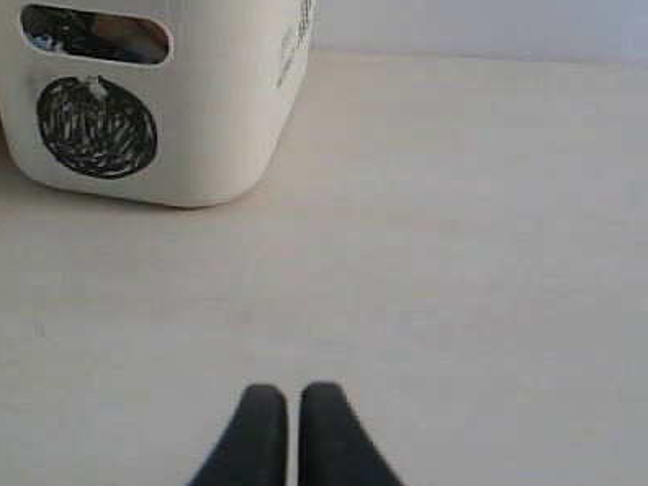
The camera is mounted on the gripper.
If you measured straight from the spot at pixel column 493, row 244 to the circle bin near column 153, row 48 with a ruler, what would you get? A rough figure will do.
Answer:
Around 22 cm, point to point.
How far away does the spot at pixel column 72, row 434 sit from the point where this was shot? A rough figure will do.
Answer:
33 cm.
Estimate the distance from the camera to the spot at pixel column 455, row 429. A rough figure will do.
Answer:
I'd say 35 cm.
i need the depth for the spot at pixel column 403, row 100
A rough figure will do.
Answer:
Its depth is about 59 cm.
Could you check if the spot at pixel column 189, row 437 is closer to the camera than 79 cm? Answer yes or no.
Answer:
yes
